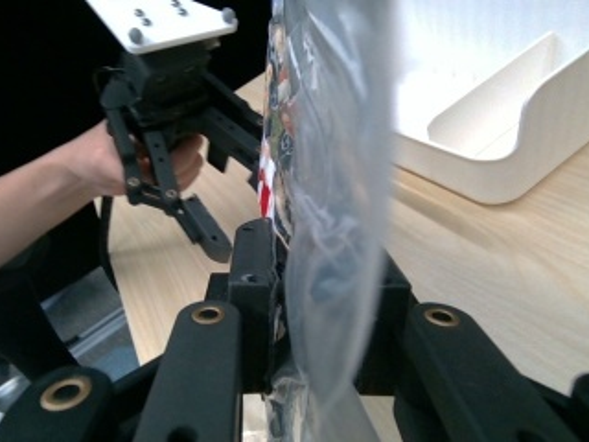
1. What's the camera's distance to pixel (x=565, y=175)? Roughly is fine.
About 12 in from the camera.
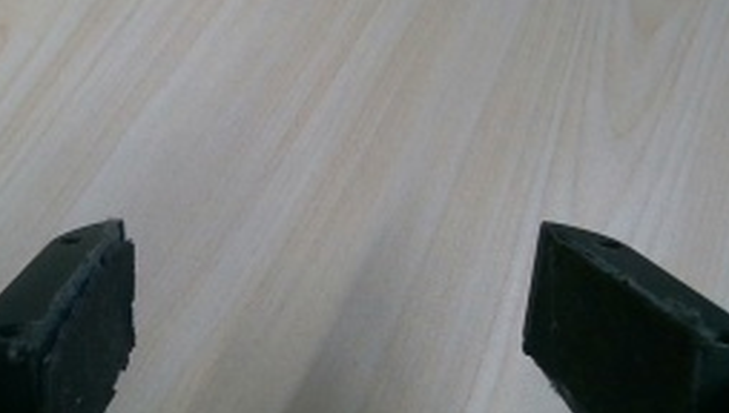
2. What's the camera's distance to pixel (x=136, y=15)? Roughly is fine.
About 7 in from the camera.
